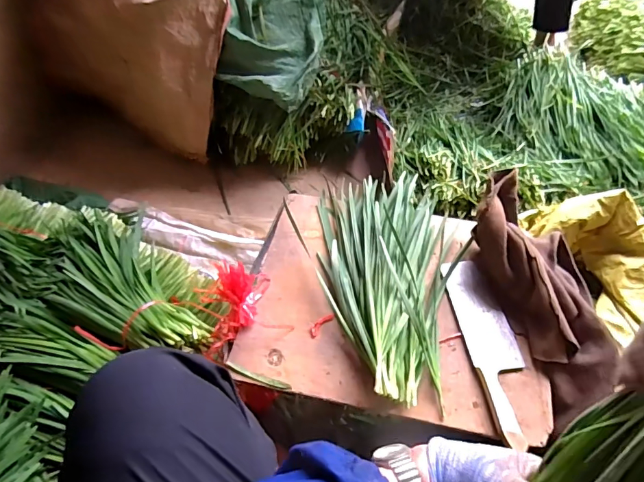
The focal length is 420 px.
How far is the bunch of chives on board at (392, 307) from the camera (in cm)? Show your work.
Opposite edges: (406, 172), (399, 402)
Real span ≈ 35.7 cm
Span in pixels = √((406 − 399)² + (402 − 172)²) = 230 px
Distance from the camera = focal length × real span / span in pixels = 420 × 35.7 / 230 = 65.2 cm
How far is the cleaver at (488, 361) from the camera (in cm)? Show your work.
Opposite edges: (458, 263), (527, 448)
Real span ≈ 28.2 cm
Span in pixels = √((527 − 458)² + (448 − 263)²) = 197 px
Distance from the camera = focal length × real span / span in pixels = 420 × 28.2 / 197 = 60.1 cm
